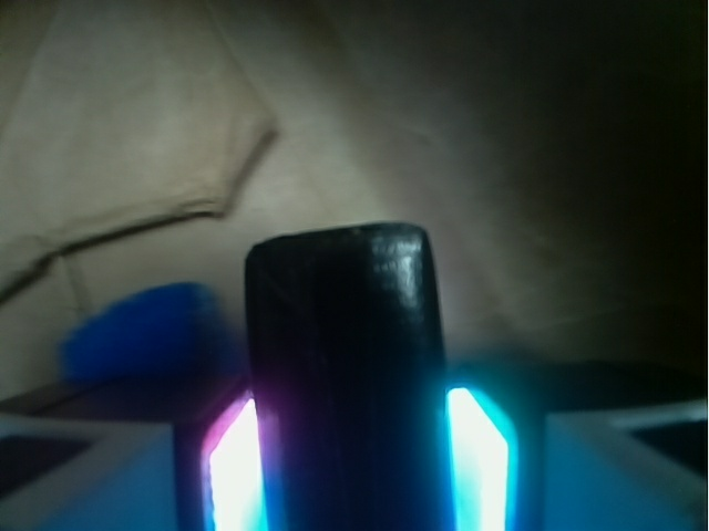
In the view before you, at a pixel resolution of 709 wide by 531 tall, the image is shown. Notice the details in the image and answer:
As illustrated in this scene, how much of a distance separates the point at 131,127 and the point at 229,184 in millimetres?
23

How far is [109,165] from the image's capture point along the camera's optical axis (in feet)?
0.23

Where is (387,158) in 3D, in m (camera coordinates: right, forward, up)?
(0.011, 0.077, 0.024)

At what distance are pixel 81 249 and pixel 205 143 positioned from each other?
0.111ft

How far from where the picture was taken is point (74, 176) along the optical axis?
0.07 meters

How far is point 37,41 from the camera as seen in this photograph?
0.07m

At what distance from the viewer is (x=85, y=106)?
7.1 centimetres

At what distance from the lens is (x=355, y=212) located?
0.255 ft

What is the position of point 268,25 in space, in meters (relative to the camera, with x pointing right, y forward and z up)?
(-0.015, 0.075, 0.052)

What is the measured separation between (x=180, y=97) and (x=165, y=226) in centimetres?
2.7

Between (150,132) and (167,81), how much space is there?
11mm

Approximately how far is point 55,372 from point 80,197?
3.7 centimetres

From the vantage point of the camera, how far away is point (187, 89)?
0.241 feet

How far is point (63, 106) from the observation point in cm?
7.0

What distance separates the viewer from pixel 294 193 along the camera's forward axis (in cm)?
7.6

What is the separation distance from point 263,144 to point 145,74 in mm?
29

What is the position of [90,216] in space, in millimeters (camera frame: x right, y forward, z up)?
(-50, 71, 11)

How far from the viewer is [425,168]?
0.08 metres
